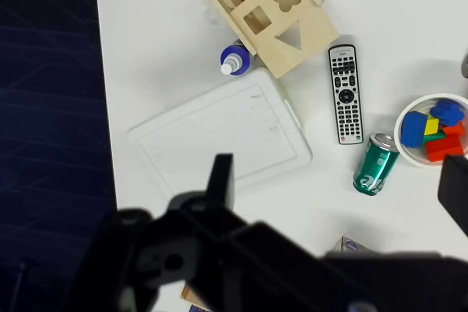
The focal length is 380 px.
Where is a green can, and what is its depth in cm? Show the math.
Position in the image: (375, 166)
Endpoints: (364, 193), (389, 135)
Size in pixels = √((389 - 364)² + (193 - 135)²) = 63 px
Real size ≈ 12.9 cm
Depth = focal length × real size / size in pixels = 380 × 12.9 / 63 = 77.8 cm
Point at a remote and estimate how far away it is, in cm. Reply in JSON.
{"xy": [345, 93], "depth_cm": 76.6}
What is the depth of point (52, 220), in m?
2.06
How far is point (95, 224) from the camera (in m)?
2.02
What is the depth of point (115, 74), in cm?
84.9
